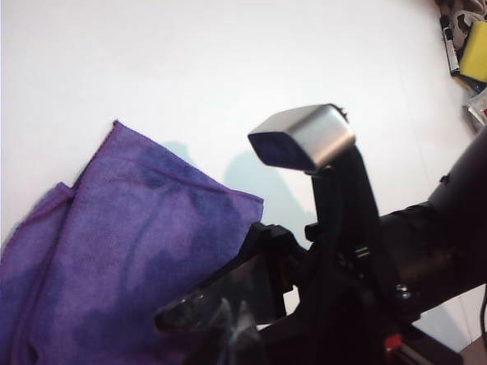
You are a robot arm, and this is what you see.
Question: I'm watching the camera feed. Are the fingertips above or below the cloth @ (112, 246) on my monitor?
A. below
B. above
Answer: A. below

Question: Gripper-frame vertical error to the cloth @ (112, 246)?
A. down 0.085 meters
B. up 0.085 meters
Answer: A. down 0.085 meters

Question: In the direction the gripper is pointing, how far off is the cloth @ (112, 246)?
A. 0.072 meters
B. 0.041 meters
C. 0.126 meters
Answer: C. 0.126 meters

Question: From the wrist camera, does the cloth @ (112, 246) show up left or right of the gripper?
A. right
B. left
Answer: B. left

